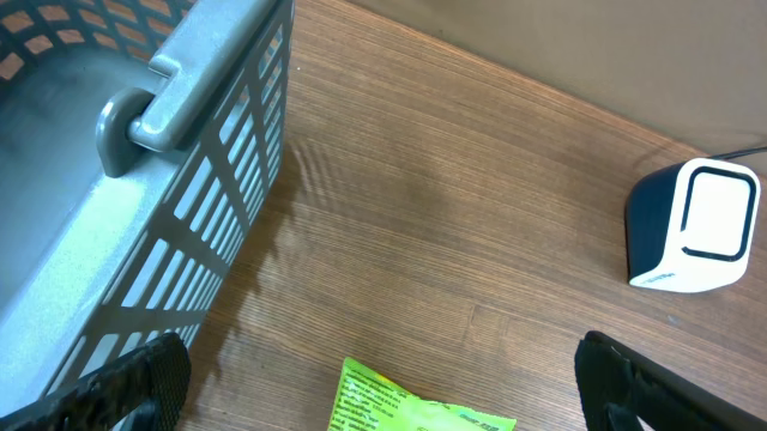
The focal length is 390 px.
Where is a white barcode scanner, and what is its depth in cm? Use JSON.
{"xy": [693, 201], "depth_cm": 35.7}
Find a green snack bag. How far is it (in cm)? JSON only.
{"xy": [376, 407], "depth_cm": 30.8}
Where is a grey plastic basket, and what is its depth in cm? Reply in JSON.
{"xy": [142, 143], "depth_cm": 11.7}
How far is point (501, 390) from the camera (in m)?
0.359
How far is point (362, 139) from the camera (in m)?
0.410
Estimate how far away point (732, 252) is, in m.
0.362
